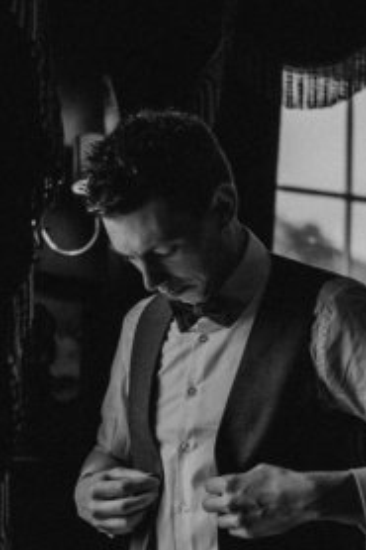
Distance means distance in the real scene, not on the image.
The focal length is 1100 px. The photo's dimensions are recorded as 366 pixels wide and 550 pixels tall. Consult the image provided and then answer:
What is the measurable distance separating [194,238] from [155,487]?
1.35 ft

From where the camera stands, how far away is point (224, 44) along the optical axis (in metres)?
2.52

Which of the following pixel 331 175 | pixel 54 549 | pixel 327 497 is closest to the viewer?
pixel 327 497

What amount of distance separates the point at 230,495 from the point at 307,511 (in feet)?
0.38

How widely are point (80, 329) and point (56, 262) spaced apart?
160 mm

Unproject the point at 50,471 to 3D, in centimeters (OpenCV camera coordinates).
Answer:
(-29, 42, 235)

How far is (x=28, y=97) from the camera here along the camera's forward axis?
205 centimetres

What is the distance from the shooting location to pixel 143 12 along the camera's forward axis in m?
2.42

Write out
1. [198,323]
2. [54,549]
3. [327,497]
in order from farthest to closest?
1. [54,549]
2. [198,323]
3. [327,497]

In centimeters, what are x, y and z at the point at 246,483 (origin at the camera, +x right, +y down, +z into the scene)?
(9, 30, 158)

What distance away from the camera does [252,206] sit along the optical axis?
8.59ft

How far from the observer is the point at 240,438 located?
1755 millimetres

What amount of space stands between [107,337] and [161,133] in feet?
2.50

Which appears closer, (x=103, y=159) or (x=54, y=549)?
(x=103, y=159)

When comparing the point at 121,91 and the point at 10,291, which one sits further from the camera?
the point at 121,91

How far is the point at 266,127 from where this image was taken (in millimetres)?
2698

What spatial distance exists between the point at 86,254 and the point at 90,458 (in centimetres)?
58

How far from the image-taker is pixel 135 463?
1930mm

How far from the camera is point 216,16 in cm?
251

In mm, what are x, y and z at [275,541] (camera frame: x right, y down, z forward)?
(147, 418, 1704)

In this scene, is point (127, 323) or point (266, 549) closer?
point (266, 549)

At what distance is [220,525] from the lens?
161 centimetres

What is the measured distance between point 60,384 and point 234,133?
2.48ft
